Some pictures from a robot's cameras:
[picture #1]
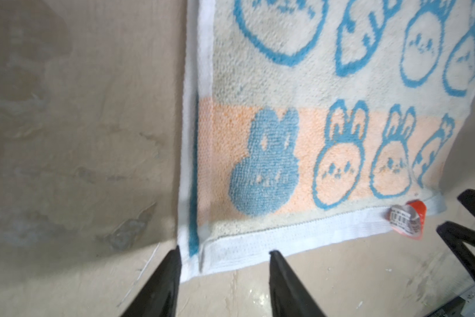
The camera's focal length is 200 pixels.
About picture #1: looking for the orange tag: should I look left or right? Right.
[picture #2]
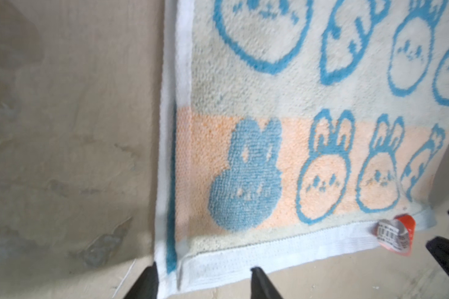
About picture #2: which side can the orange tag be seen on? Right.
